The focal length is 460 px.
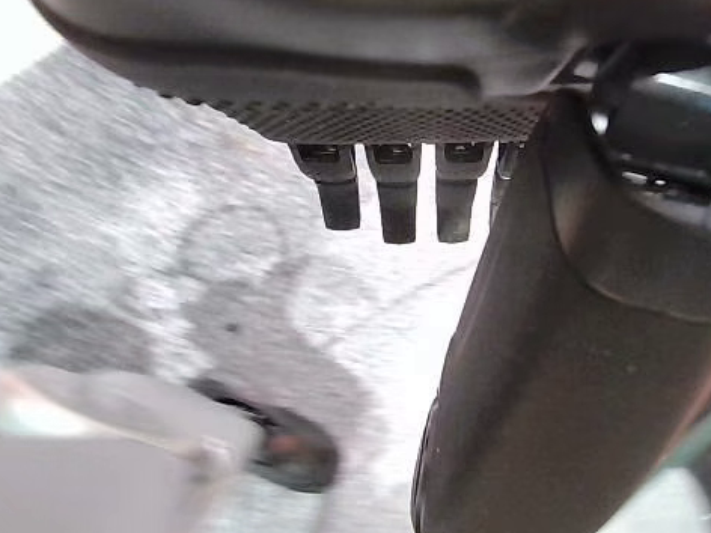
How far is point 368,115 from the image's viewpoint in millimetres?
91

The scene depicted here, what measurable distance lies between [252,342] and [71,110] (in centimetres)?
29.0

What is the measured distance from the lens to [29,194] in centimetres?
48.4

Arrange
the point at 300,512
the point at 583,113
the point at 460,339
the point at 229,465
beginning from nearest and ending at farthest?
the point at 583,113
the point at 460,339
the point at 229,465
the point at 300,512

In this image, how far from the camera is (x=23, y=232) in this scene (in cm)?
47.8

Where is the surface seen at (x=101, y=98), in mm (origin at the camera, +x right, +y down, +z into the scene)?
(-250, -168, 507)

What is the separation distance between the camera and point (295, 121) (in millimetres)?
97

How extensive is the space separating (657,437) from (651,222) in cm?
3.1

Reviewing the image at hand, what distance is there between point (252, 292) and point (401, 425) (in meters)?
0.211

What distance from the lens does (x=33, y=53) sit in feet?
1.663

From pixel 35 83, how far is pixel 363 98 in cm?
55.8

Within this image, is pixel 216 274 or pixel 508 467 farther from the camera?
pixel 216 274

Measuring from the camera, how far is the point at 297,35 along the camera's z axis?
0.168ft

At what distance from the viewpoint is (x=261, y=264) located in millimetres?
490

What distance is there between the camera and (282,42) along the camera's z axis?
5.3 cm

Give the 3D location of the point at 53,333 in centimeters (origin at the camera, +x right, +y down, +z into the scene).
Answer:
(-27.3, 6.2, 46.7)

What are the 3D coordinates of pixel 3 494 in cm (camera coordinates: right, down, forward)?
(-9.7, 6.4, 14.3)

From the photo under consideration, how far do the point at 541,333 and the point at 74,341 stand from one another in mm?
504

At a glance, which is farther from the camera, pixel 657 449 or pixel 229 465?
pixel 229 465

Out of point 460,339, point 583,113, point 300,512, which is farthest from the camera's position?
point 300,512

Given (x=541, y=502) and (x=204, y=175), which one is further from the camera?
(x=204, y=175)

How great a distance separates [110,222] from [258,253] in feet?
0.462

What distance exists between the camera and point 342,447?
0.476 metres
